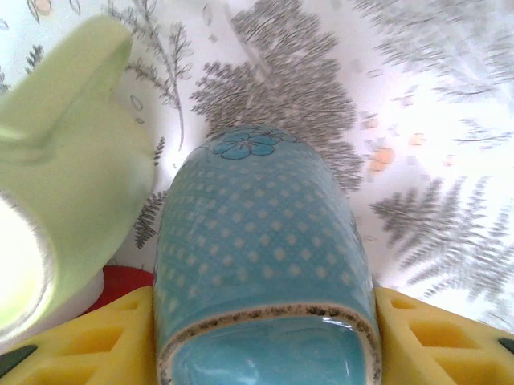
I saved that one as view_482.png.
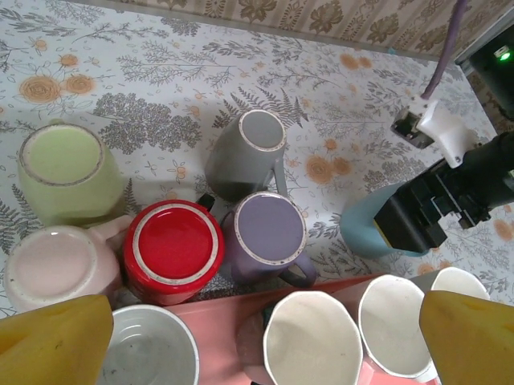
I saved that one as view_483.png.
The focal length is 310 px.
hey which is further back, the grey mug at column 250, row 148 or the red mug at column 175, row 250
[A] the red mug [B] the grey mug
[B]

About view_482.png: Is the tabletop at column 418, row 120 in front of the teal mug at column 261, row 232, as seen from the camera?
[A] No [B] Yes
[A]

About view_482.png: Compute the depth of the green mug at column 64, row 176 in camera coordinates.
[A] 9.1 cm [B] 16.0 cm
[A]

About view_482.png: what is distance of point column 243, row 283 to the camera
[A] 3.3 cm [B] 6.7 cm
[B]

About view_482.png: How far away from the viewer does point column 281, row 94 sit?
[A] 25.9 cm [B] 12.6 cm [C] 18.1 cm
[C]

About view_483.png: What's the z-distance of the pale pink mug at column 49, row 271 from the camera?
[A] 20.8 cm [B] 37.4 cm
[A]

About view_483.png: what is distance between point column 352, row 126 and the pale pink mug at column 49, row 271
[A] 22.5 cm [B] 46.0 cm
[B]

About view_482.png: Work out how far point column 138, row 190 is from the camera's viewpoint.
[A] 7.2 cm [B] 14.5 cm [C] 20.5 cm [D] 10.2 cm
[B]

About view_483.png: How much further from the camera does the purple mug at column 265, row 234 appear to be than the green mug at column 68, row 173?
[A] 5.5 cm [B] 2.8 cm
[A]

